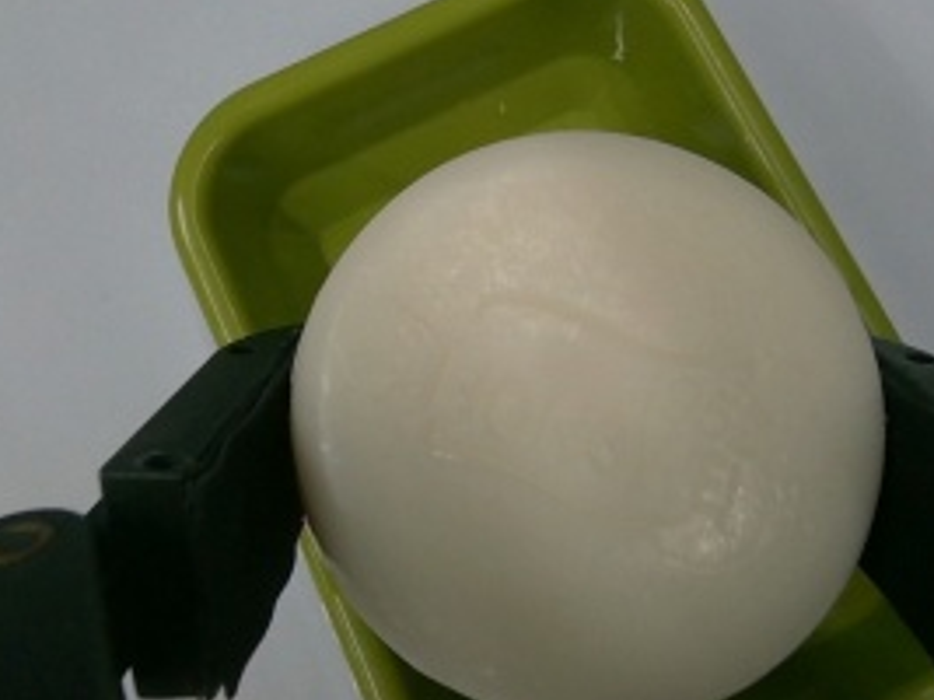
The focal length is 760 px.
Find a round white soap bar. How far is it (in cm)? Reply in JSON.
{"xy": [589, 414], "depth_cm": 6.6}
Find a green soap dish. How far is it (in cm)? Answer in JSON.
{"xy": [571, 43], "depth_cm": 13.6}
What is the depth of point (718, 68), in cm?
11.8
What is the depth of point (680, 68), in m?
0.123
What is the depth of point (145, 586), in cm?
6.2
